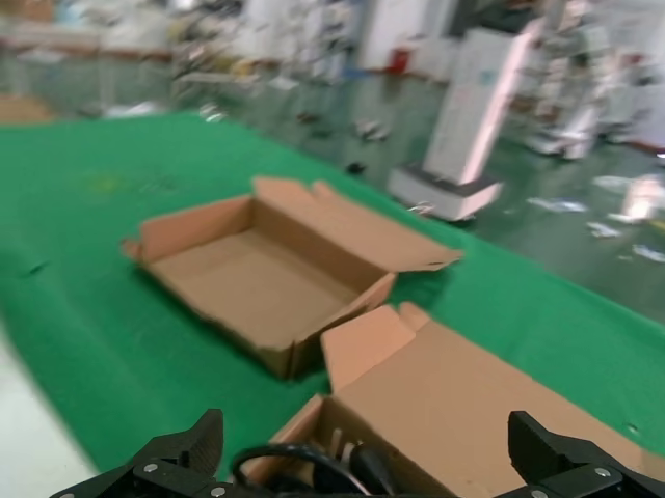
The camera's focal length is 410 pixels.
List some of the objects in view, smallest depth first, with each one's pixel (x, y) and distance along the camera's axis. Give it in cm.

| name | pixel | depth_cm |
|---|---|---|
| black cable | [262, 450] | 25.2 |
| open cardboard box | [437, 405] | 35.1 |
| open cardboard box | [283, 265] | 54.8 |
| open cardboard box | [14, 110] | 171.2 |
| white robot base | [411, 186] | 242.5 |

